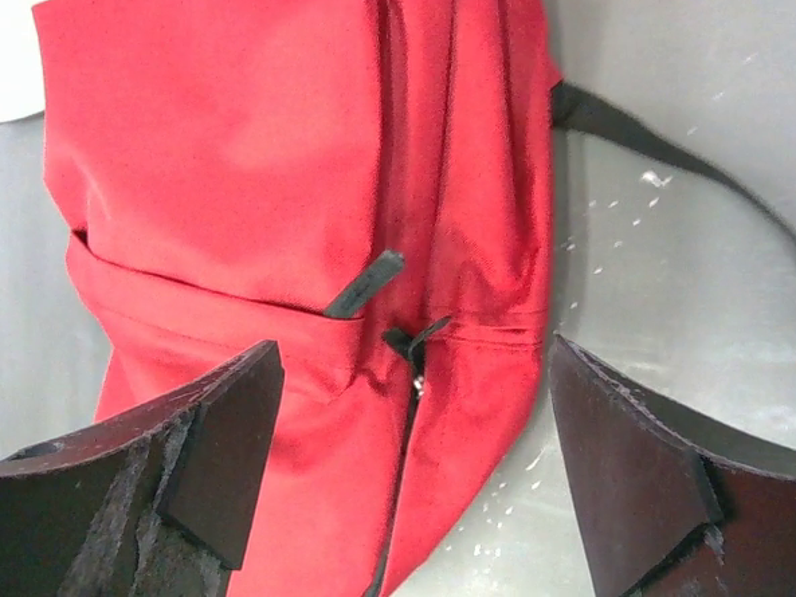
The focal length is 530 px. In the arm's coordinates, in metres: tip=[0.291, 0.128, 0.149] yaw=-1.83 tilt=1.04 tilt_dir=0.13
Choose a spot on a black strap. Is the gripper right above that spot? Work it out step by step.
Black strap: pixel (580, 110)
Spot straight below the gripper: (568, 332)
Gap right in the image ≈ 0.009 m
Gap up in the image ≈ 0.109 m
Image right, in the arm's axes = (cos(yaw), sin(yaw)) = (cos(-1.83), sin(-1.83)) = (-0.256, -0.967)
Image up, in the arm's axes = (-sin(yaw), cos(yaw)) = (0.967, -0.256)
Move = gap right * image right + gap up * image up = 0.009 * (-0.256, -0.967) + 0.109 * (0.967, -0.256) = (0.103, -0.037) m
New position = tip + move = (0.291, 0.128) + (0.103, -0.037) = (0.394, 0.091) m
Length of the move = sqrt(0.103^2 + (-0.037)^2) = 0.109 m
Lined up (within 0.02 m)? 0.109 >= 0.02, so no
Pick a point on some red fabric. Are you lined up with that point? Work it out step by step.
Red fabric: pixel (266, 120)
Spot straight below the gripper: (568, 332)
Gap right in the image ≈ -0.098 m
Gap up in the image ≈ 0.094 m
Image right, in the arm's axes = (cos(yaw), sin(yaw)) = (cos(-1.83), sin(-1.83)) = (-0.256, -0.967)
Image up, in the arm's axes = (-sin(yaw), cos(yaw)) = (0.967, -0.256)
Move = gap right * image right + gap up * image up = -0.098 * (-0.256, -0.967) + 0.094 * (0.967, -0.256) = (0.116, 0.071) m
New position = tip + move = (0.291, 0.128) + (0.116, 0.071) = (0.407, 0.199) m
Length of the move = sqrt(0.116^2 + 0.071^2) = 0.136 m
Lined up (within 0.02 m)? 0.136 >= 0.02, so no
